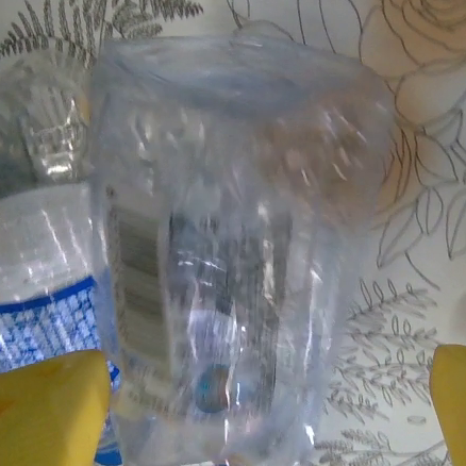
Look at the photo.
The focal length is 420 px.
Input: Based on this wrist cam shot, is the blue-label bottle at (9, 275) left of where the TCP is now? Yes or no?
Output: Yes.
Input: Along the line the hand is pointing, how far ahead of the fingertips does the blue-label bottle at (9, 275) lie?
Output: 0.010 metres.
